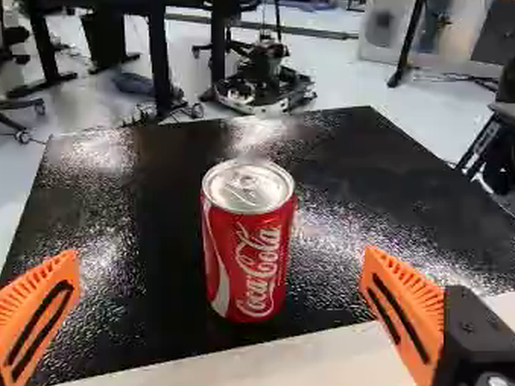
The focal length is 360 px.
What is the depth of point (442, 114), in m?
2.440
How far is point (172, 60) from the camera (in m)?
3.354
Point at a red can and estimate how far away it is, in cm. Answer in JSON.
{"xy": [248, 201], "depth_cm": 20.5}
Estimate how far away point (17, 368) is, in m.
0.129
